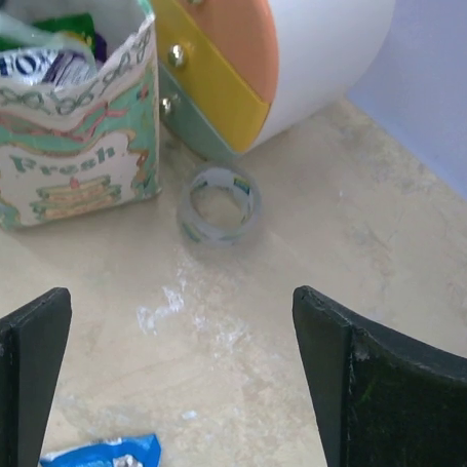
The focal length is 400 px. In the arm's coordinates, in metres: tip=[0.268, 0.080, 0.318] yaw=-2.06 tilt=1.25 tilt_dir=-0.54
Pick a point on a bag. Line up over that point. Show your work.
Bag: at (52, 153)
Spot straight below the gripper: (138, 364)
Error right in the image ~ -0.080 m
Error up in the image ~ 0.144 m
Image right, in the arm's axes = (cos(yaw), sin(yaw)) = (cos(-2.06), sin(-2.06)) = (-0.470, -0.883)
Image up, in the arm's axes = (-sin(yaw), cos(yaw)) = (0.883, -0.470)
Move = error right * image right + error up * image up = -0.080 * (-0.470, -0.883) + 0.144 * (0.883, -0.470) = (0.165, 0.003) m
Target = tip + move = (0.268, 0.080) + (0.165, 0.003) = (0.433, 0.083) m
Length of the move = sqrt(0.165**2 + 0.003**2) = 0.165 m
Lined up already (within 0.02 m)? 0.165 >= 0.02, so no
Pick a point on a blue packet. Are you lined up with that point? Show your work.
Blue packet: at (112, 464)
Spot straight below the gripper: (138, 364)
Error right in the image ~ -0.023 m
Error up in the image ~ -0.094 m
Image right, in the arm's axes = (cos(yaw), sin(yaw)) = (cos(-2.06), sin(-2.06)) = (-0.470, -0.883)
Image up, in the arm's axes = (-sin(yaw), cos(yaw)) = (0.883, -0.470)
Move = error right * image right + error up * image up = -0.023 * (-0.470, -0.883) + (-0.094) * (0.883, -0.470) = (-0.072, 0.064) m
Target = tip + move = (0.268, 0.080) + (-0.072, 0.064) = (0.196, 0.144) m
Length of the move = sqrt((-0.072)**2 + 0.064**2) = 0.096 m
Lined up (within 0.02 m)? 0.096 >= 0.02, so no
